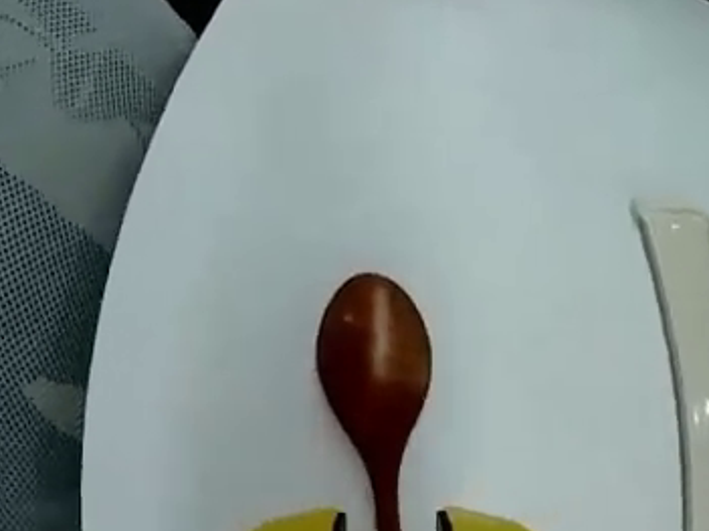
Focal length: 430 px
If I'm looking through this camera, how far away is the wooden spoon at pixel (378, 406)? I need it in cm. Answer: About 13.7 centimeters.
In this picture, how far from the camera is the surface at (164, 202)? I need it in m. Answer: About 0.187 meters.
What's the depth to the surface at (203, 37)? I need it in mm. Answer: About 243 millimeters.
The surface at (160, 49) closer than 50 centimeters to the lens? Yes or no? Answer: Yes.
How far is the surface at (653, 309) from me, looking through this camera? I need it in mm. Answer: About 157 millimeters.
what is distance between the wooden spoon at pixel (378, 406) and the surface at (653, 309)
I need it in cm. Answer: About 13.1 centimeters.
